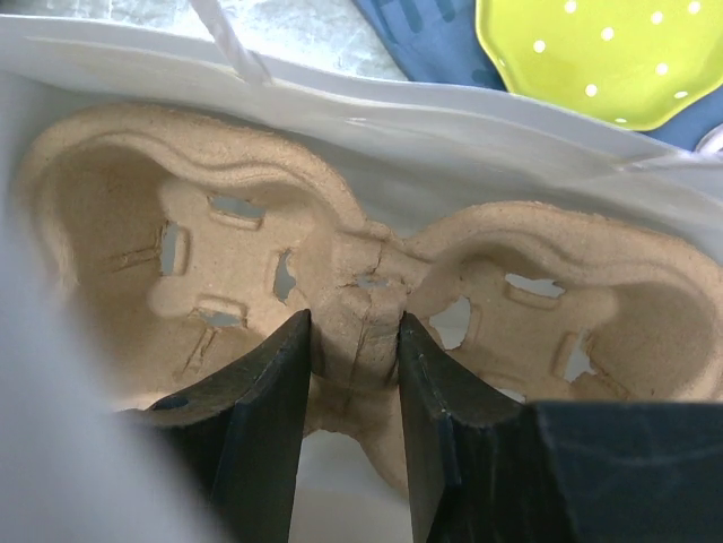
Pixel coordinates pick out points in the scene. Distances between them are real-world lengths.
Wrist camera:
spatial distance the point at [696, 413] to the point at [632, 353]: 13 cm.
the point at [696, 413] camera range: 3 cm.
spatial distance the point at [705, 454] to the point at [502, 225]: 9 cm.
